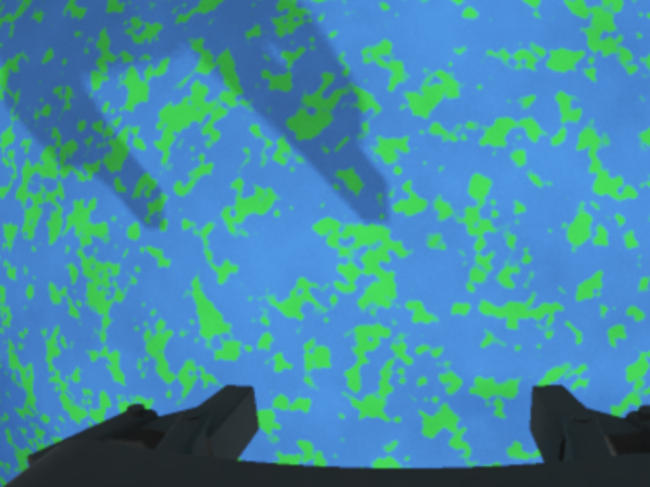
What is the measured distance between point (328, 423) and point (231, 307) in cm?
5.4

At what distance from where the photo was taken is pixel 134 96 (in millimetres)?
175

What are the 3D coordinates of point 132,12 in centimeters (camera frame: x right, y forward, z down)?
(-8.3, 17.5, -9.3)

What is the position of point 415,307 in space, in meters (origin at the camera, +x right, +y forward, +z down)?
(0.029, 0.156, 0.021)

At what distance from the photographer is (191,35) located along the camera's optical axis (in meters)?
0.17

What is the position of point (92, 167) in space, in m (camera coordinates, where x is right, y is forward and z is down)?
(-0.095, 0.181, -0.031)

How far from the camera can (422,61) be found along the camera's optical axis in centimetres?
15.1

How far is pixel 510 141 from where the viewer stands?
0.15 m

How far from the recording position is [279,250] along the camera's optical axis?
0.17 m

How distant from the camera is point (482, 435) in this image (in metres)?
0.15

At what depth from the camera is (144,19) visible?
174 millimetres

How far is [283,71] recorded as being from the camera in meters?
0.16

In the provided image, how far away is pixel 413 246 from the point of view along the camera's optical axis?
0.15m

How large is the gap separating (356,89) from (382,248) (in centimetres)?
5.4
